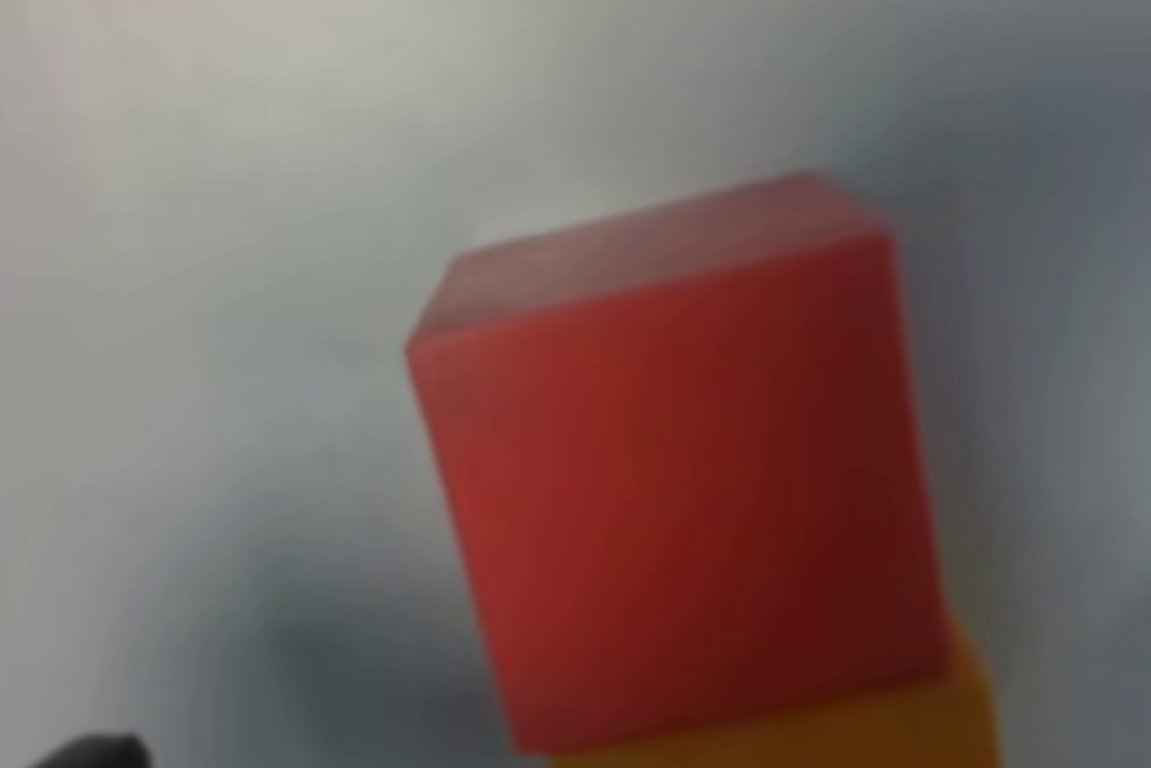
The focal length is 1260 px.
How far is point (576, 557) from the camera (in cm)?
10.9
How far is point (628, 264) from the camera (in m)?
0.11
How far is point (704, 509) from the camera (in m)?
0.11
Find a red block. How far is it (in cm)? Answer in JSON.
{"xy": [664, 392], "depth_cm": 10.4}
